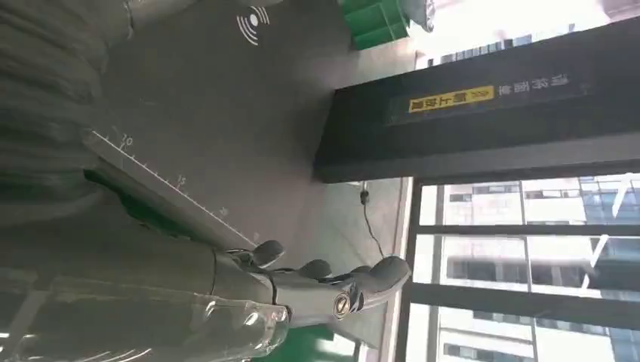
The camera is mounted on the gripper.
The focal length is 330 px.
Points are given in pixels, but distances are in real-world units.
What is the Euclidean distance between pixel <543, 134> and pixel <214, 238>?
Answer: 29.1 cm.
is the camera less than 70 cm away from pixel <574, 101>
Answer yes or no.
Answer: Yes.
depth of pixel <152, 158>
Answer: 22.2 cm.
